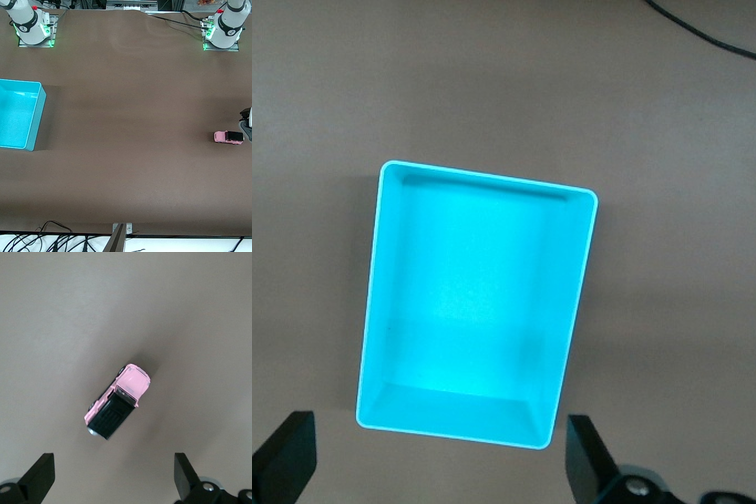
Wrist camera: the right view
For alignment with the turquoise bin located at (472, 301), what lateral step should the arm take? Use inches.
Answer:
Right 0.6 inches
From the camera, how far is the turquoise bin located at (472, 301)? Use inches.
Answer:
22.9 inches
